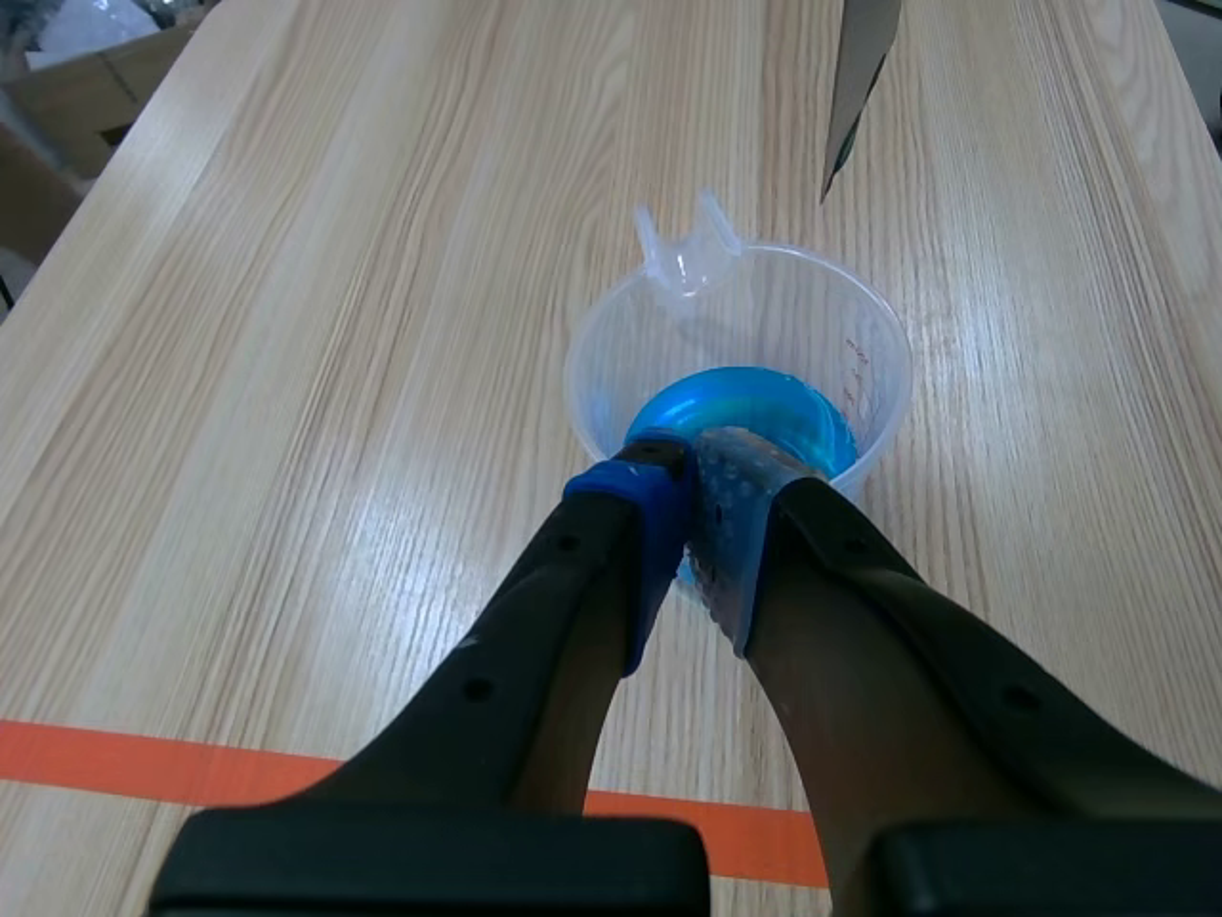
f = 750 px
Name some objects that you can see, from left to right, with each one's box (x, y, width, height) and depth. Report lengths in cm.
cardboard box: [4, 27, 189, 151], 128.7 cm
clear plastic measuring cup: [565, 191, 346, 308], 23.5 cm

